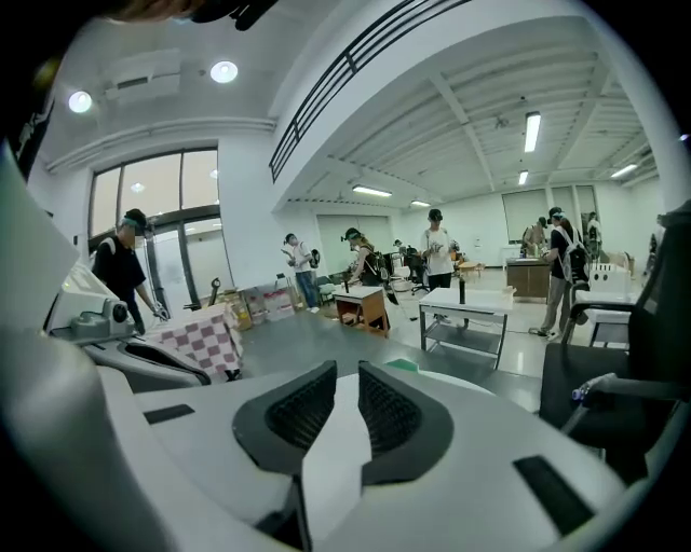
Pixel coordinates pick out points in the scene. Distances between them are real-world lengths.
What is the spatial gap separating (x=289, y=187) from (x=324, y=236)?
204.2cm

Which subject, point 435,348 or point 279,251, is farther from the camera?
point 279,251

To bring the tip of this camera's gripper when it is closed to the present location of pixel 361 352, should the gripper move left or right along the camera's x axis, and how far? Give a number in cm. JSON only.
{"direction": "right", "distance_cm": 16.2}

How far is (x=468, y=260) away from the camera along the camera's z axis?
502.7cm

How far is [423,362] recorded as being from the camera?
1.246 metres

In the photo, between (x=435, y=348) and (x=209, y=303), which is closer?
(x=435, y=348)

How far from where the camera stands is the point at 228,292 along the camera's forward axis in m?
2.855

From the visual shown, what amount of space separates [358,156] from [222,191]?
2993 millimetres

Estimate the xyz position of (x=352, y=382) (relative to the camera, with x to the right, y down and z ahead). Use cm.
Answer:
(1.6, 24.9, 36.8)

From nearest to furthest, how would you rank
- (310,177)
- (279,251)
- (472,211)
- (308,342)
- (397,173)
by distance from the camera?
(308,342) → (310,177) → (397,173) → (279,251) → (472,211)

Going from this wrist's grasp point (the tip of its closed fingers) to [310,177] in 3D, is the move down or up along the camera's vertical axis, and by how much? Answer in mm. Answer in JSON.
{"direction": "up", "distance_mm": 1793}

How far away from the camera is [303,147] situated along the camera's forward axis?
1.968 meters

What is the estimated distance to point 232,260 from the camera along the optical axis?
3172mm

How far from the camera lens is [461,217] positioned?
15.806 feet

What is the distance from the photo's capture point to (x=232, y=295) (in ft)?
9.349

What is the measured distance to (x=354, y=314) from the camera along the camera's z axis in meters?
2.439

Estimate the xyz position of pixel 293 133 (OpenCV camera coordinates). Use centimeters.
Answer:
(-98.8, -277.4, 233.5)

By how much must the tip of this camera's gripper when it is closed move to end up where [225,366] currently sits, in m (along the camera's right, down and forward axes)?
(-0.812, 0.518, 0.777)

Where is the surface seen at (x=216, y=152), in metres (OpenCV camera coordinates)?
(-3.163, -3.162, 2.714)

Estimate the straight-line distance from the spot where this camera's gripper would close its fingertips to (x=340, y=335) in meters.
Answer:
2.043

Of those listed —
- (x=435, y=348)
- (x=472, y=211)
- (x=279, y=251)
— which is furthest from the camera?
(x=472, y=211)

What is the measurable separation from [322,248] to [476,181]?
485.2 centimetres

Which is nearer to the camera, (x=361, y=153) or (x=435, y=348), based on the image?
(x=435, y=348)

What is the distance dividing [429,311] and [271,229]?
3.693 metres

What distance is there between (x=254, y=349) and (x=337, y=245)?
11.878 ft

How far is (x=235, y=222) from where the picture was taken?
10.231 ft

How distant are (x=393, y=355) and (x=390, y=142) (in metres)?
2.949
